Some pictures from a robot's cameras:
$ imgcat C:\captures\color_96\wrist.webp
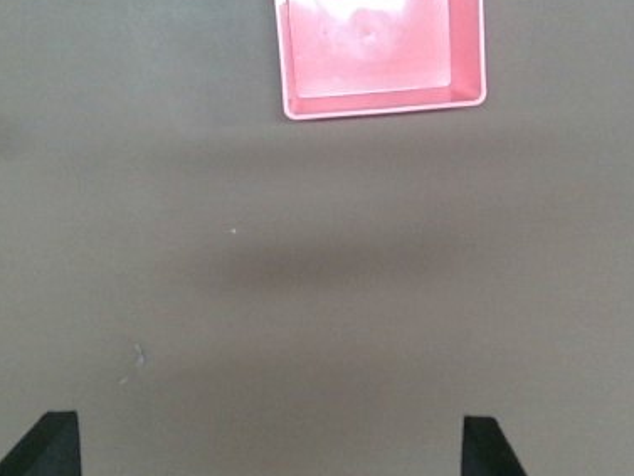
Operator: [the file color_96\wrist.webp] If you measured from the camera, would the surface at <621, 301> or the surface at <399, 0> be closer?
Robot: the surface at <399, 0>
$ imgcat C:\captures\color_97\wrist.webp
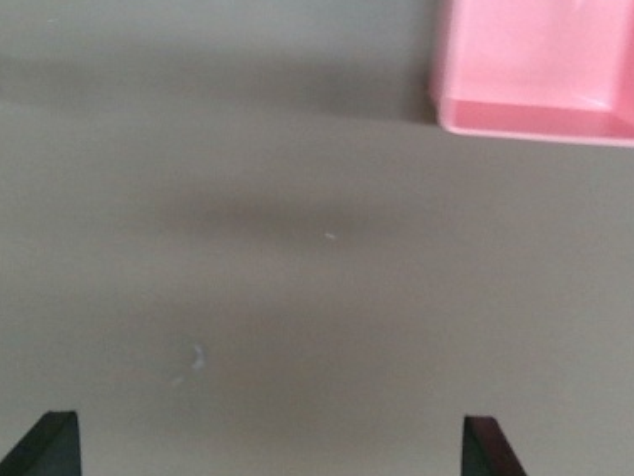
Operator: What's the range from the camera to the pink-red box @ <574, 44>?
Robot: about 434 mm
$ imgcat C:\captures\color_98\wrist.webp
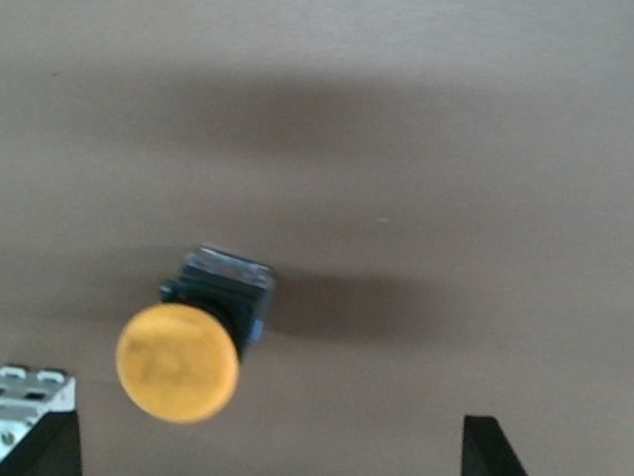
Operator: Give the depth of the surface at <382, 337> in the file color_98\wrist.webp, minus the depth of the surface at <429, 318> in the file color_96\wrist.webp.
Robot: -289 mm
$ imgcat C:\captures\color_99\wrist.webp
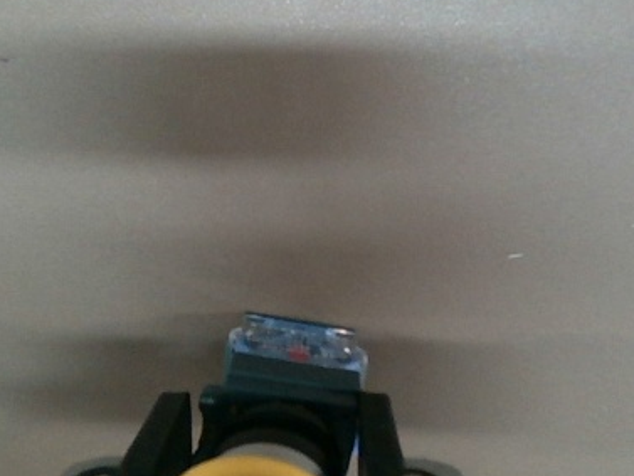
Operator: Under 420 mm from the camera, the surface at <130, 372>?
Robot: yes
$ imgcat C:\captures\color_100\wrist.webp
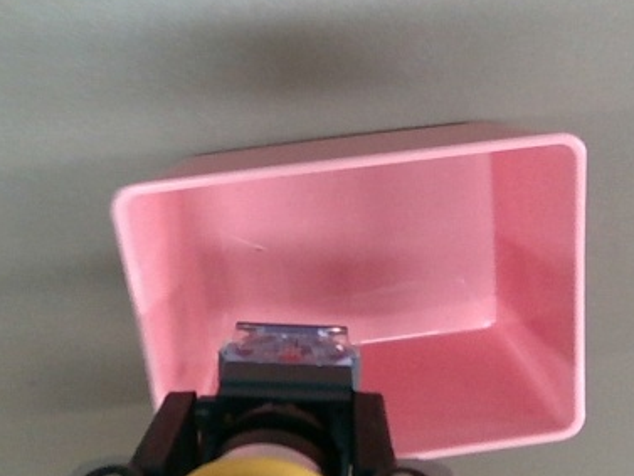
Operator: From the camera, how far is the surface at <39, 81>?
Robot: about 249 mm
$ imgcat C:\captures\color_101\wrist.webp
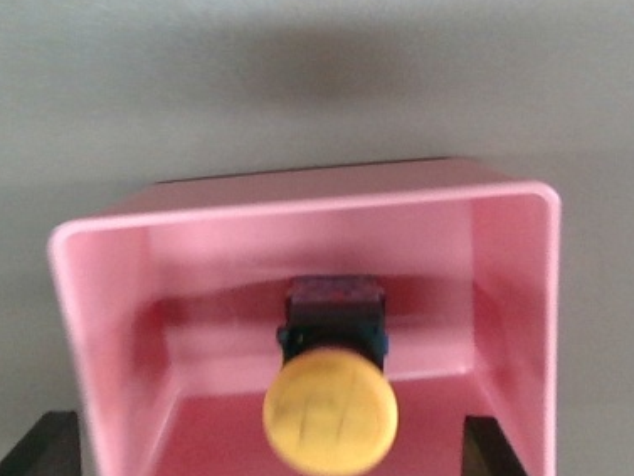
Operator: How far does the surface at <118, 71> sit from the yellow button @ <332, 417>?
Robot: about 146 mm
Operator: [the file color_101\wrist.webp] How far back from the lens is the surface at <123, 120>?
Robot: about 244 mm
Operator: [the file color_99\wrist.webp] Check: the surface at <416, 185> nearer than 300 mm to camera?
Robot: yes
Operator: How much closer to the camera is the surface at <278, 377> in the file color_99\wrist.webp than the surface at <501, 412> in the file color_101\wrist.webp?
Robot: 98 mm
